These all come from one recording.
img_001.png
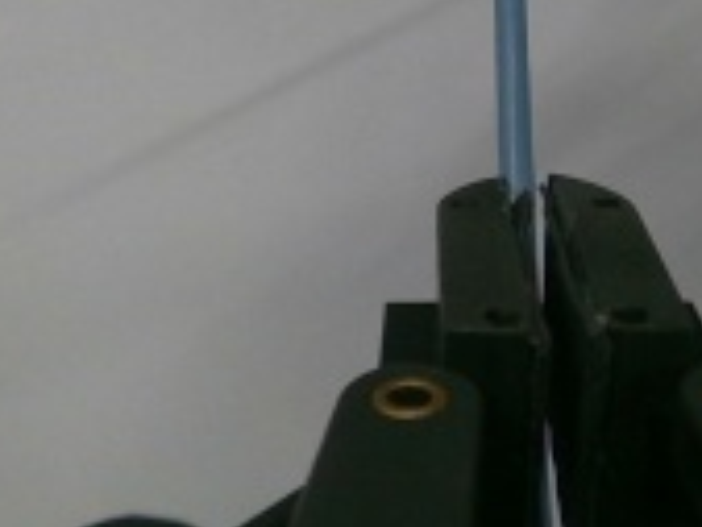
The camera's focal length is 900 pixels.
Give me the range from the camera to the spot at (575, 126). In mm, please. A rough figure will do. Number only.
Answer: 191
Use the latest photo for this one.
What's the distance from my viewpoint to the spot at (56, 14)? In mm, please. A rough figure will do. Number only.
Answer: 250
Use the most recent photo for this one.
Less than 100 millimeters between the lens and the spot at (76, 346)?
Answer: No
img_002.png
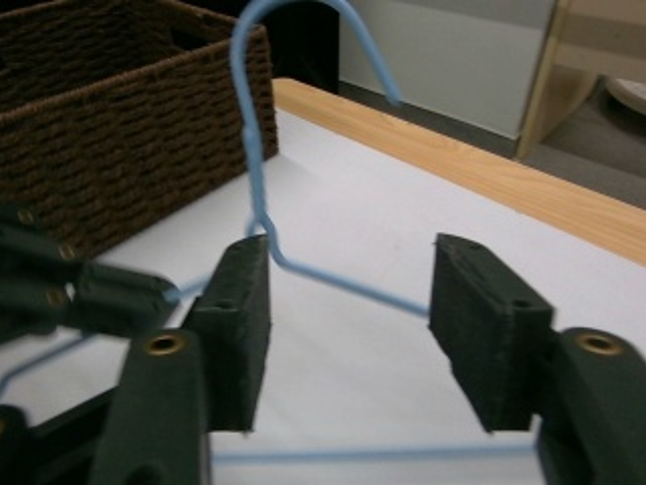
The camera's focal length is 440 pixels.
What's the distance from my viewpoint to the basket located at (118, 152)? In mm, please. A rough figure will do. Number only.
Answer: 314
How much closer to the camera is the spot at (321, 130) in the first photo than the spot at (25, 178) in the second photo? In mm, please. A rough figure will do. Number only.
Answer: 71
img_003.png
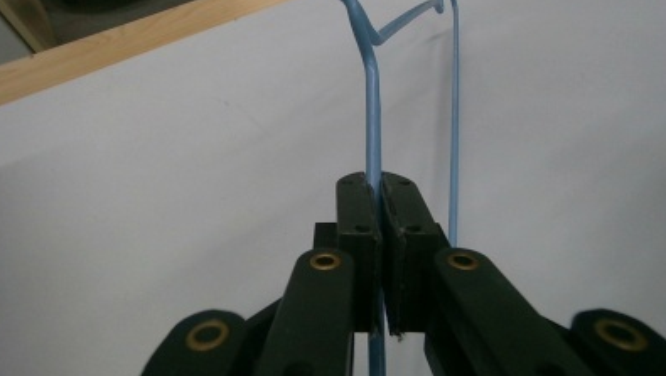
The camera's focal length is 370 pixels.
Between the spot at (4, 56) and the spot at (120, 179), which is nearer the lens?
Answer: spot at (120, 179)
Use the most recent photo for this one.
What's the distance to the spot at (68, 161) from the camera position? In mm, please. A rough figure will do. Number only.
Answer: 241
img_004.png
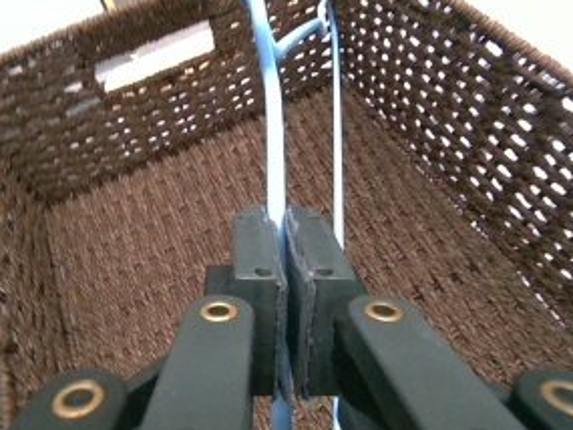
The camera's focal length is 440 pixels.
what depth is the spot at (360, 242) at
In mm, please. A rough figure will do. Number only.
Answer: 273
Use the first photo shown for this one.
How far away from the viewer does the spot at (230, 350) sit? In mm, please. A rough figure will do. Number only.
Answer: 182
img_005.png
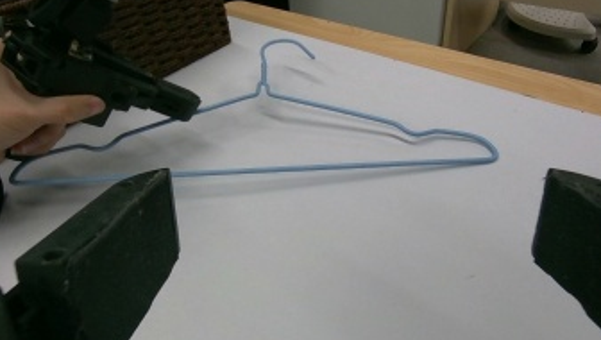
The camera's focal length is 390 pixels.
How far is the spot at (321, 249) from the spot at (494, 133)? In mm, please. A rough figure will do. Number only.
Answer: 191
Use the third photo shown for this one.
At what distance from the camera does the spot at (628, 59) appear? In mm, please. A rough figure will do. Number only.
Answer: 271
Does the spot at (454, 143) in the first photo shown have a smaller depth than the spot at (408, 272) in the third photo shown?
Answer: No
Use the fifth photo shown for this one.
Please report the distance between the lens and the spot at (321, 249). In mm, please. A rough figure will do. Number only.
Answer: 267
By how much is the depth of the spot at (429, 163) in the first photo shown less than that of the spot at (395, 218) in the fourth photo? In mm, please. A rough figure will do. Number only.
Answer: 85
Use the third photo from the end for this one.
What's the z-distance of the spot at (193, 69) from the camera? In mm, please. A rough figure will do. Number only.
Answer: 288
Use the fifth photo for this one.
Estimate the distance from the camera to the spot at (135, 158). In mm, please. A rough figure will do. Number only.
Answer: 367
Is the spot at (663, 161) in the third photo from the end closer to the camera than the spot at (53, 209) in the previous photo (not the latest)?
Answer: Yes
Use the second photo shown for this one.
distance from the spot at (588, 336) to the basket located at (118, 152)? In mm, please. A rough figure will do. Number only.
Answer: 320
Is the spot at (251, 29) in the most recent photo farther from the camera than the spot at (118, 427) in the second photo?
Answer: Yes
